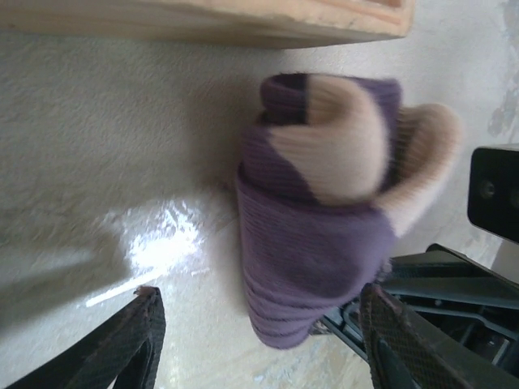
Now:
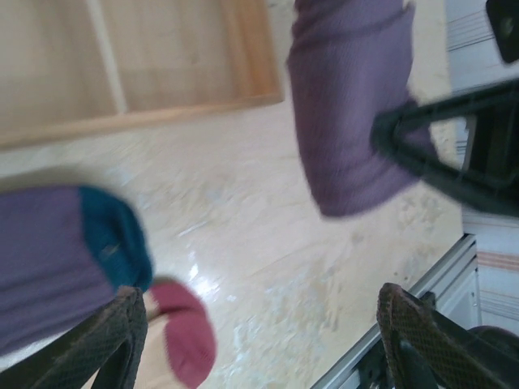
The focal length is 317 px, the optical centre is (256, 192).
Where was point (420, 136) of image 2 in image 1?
moved
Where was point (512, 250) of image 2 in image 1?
out of view
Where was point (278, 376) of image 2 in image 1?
out of view
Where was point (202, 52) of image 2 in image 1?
out of view
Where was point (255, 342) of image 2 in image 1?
out of view
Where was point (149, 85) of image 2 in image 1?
out of view
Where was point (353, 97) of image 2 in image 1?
moved
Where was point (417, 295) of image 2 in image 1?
hidden
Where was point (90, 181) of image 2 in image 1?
out of view
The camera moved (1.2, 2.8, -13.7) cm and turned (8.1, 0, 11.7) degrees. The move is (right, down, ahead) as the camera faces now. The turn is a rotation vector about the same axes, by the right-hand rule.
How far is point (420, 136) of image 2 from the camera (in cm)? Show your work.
In image 1: it moved, so can't triangulate
Depth ≈ 16.0 cm
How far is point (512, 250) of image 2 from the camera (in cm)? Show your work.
In image 1: out of view, so can't triangulate
Depth ≈ 58.7 cm
